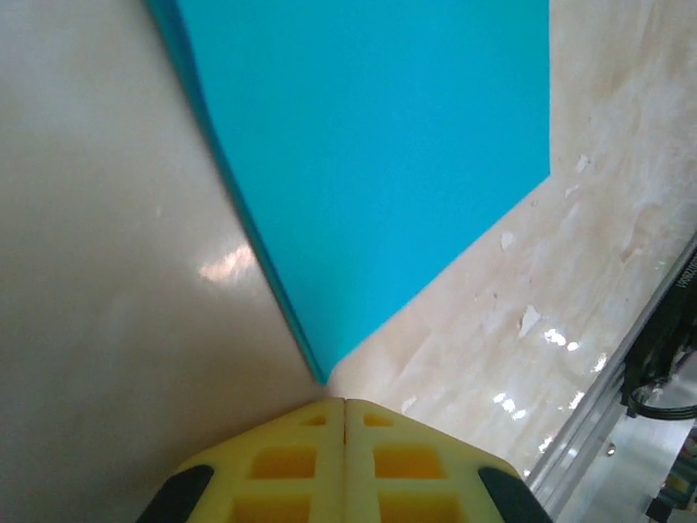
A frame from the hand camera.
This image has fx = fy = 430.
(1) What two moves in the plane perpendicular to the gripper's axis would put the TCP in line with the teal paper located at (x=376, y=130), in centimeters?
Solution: right by 0.6, then up by 5.9
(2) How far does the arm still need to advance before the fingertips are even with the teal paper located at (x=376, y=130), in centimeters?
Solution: 1.5
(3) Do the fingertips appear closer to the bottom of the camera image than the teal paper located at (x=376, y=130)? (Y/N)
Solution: Y
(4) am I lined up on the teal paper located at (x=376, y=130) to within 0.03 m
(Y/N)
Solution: N
